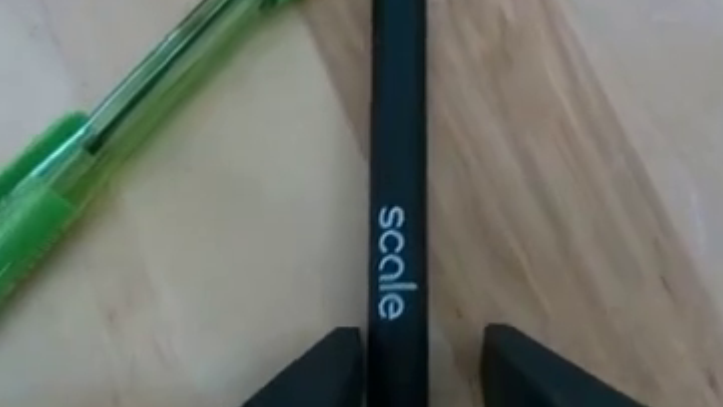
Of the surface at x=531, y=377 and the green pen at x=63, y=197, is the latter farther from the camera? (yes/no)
yes
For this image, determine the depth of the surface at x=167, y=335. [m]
0.107 m
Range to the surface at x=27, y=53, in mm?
117 mm
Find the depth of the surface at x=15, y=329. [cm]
10.6 cm
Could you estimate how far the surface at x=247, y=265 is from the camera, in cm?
11.0 cm
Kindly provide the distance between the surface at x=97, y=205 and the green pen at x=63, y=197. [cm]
0.6 cm
